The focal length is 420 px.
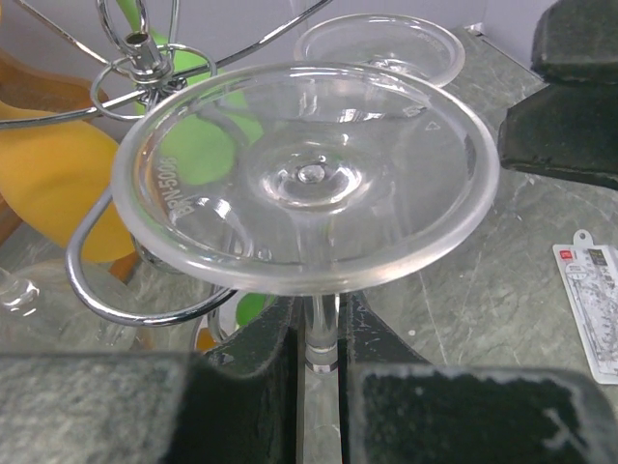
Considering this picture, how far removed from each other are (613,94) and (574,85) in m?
0.038

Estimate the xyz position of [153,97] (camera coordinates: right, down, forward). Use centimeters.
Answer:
(-7.1, -6.1, 19.7)

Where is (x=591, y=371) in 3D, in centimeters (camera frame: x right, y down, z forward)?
(29.3, 14.5, 40.3)

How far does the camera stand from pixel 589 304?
0.448m

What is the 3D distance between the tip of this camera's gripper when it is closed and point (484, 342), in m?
0.354

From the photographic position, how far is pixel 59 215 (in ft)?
0.955

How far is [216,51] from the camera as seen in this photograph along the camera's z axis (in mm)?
641

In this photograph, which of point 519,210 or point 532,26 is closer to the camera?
point 519,210

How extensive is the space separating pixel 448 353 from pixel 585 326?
161 millimetres

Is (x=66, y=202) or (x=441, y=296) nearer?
(x=66, y=202)

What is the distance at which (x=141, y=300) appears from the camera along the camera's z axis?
0.493 m

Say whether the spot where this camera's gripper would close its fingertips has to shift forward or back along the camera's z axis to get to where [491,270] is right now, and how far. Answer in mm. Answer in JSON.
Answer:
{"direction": "forward", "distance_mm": 339}

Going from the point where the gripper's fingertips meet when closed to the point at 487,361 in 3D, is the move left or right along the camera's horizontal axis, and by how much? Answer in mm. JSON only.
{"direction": "right", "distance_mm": 181}

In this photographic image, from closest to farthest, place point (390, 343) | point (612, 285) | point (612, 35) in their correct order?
point (612, 35) < point (390, 343) < point (612, 285)

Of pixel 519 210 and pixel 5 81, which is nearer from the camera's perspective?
pixel 5 81

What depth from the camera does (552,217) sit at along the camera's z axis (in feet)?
1.731

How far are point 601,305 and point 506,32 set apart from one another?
604 mm

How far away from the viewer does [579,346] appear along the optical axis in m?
0.424

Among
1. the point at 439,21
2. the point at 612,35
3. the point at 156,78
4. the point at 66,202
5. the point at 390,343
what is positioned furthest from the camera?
the point at 439,21

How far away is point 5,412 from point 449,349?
1.479 feet

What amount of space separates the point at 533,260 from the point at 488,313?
101 mm

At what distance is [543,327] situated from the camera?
44.0cm

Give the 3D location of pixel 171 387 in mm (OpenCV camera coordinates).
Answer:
(-11, 12, 34)

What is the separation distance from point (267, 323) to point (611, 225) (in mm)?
585

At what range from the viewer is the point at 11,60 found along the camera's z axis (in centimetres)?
46.5

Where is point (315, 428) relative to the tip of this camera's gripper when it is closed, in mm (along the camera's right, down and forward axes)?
(-6, 20, -68)

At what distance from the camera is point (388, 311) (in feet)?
1.526
